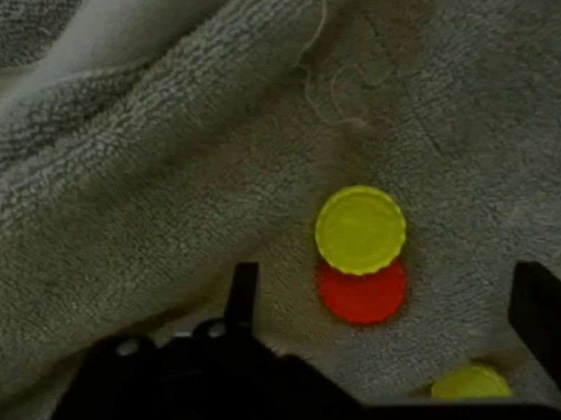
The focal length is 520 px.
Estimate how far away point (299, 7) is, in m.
0.142
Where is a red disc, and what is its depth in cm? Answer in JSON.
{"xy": [362, 297], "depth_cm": 18.1}
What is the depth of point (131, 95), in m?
0.150
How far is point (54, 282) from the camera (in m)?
0.163
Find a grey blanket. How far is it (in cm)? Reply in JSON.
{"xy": [99, 140], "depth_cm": 15.0}
